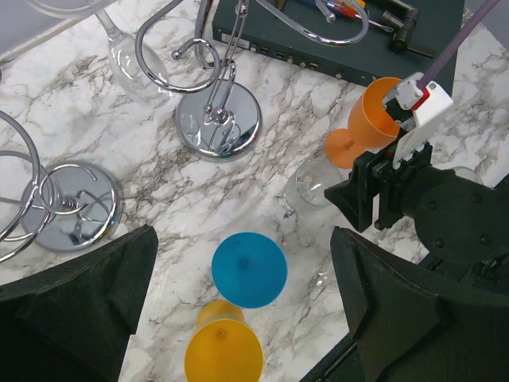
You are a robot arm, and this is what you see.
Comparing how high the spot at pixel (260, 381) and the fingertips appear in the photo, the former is lower.
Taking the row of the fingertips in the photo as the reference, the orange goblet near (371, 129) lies above it.
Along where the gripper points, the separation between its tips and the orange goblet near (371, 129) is 0.237 m.
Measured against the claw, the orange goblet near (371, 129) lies right.
